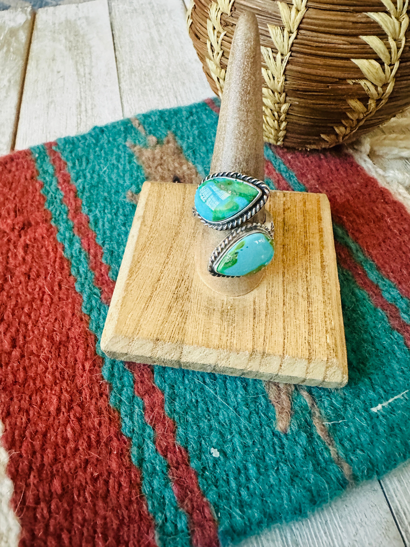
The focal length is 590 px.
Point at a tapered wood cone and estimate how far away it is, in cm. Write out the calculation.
Pixel: (236, 143)
Endpoints: (221, 292), (250, 14)
Apparent size = sqrt((250 - 221)^2 + (292 - 14)^2) = 280 px
Physical size: about 8.7 cm
Depth = focal length * physical size / apparent size = 590 * 8.7 / 280 = 18.3 cm
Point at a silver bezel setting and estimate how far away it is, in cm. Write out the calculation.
Pixel: (243, 212)
Endpoints: (205, 225), (264, 183)
Apparent size = sqrt((264 - 205)^2 + (225 - 183)^2) = 72 px
Physical size: about 2.2 cm
Depth = focal length * physical size / apparent size = 590 * 2.2 / 72 = 18.0 cm
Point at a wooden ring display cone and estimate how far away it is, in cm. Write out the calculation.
Pixel: (243, 308)
Endpoints: (232, 374), (240, 18)
Apparent size = sqrt((240 - 232)^2 + (374 - 18)^2) = 356 px
Physical size: about 11.9 cm
Depth = focal length * physical size / apparent size = 590 * 11.9 / 356 = 19.7 cm
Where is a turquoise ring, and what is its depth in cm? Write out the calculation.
Pixel: (229, 199)
Endpoints: (193, 208), (268, 190)
Apparent size = sqrt((268 - 193)^2 + (208 - 190)^2) = 77 px
Physical size: about 2.3 cm
Depth = focal length * physical size / apparent size = 590 * 2.3 / 77 = 17.6 cm
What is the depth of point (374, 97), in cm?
22.2
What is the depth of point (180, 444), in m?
0.192
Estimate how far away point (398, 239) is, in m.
0.245
